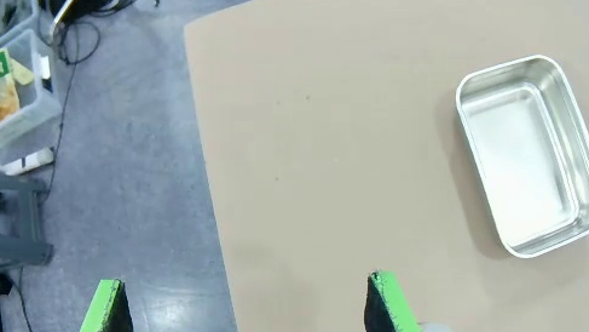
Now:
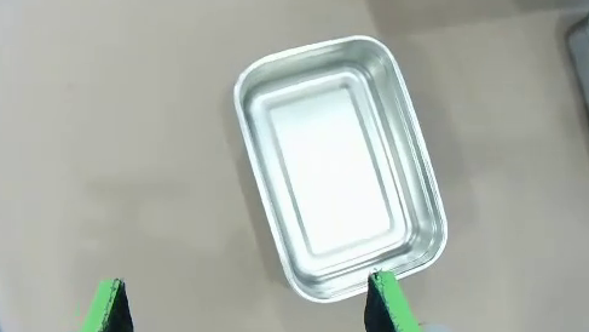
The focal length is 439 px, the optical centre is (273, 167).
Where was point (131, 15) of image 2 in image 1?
[353, 41]
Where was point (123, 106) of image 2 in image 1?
[354, 113]
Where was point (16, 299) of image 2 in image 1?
[248, 277]
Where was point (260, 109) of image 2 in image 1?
[465, 115]
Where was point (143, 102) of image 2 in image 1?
[370, 110]
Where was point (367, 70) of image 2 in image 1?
[540, 85]
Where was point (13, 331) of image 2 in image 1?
[241, 306]
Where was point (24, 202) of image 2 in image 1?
[264, 192]
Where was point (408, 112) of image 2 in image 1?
[575, 112]
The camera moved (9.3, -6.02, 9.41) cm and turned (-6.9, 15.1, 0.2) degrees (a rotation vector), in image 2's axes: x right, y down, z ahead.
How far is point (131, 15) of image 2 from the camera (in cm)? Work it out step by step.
In image 1: (353, 41)
Lens distortion: too large to triangulate
Depth ≈ 36.7 cm
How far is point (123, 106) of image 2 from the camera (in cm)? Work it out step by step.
In image 1: (354, 113)
Lens distortion: too large to triangulate
Depth ≈ 36.1 cm
